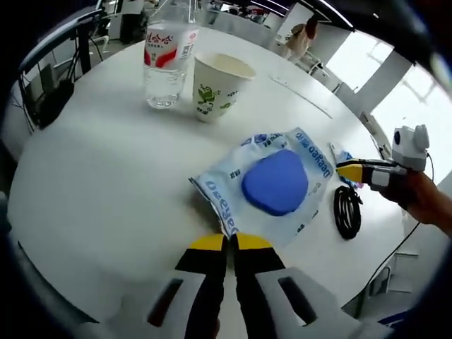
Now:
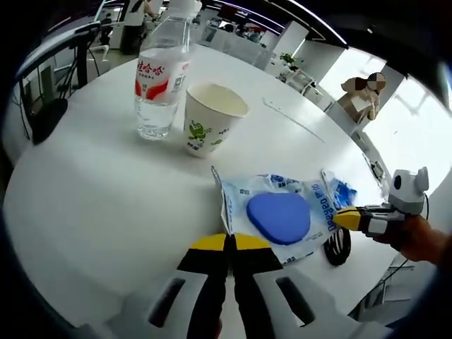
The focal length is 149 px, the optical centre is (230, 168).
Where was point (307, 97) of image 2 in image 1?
[314, 77]
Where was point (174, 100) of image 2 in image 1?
[183, 68]
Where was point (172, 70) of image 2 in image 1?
[180, 39]
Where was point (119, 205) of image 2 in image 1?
[128, 170]
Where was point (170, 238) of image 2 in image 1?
[180, 199]
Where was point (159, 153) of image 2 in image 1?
[168, 120]
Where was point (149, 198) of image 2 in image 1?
[159, 161]
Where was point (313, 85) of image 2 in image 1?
[320, 66]
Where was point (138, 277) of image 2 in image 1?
[145, 242]
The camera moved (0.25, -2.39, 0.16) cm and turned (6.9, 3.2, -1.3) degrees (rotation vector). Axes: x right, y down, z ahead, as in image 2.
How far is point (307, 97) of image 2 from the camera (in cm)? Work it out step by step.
Match in image 1: (314, 77)
Lens distortion: too large to triangulate
Depth ≈ 274.5 cm
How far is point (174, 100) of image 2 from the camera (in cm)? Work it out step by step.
Match in image 1: (183, 68)
Lens distortion: too large to triangulate
Depth ≈ 14.6 cm
